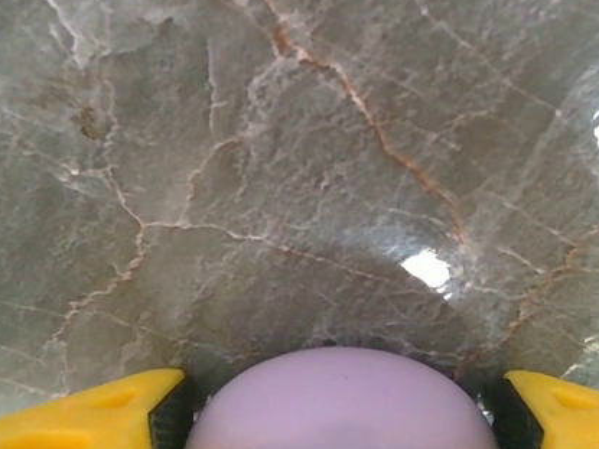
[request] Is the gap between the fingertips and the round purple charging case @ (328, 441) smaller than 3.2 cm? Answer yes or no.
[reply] Yes
